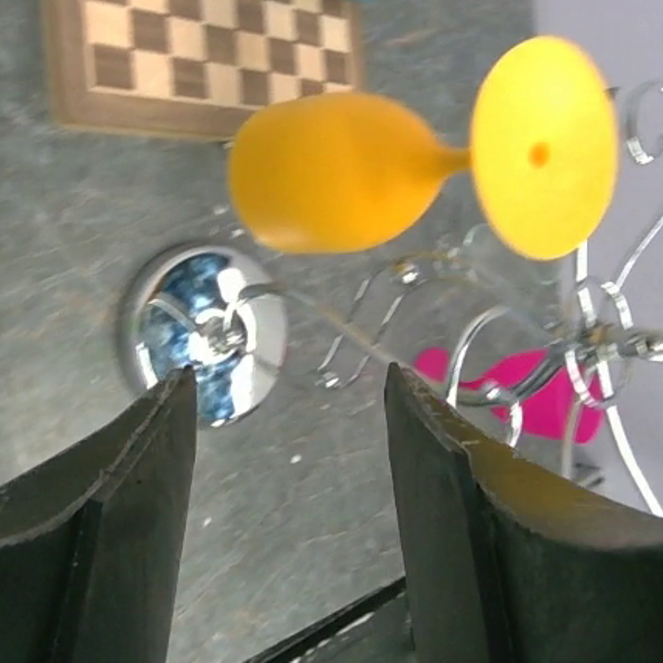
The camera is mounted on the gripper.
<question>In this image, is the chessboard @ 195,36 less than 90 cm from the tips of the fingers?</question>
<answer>Yes</answer>
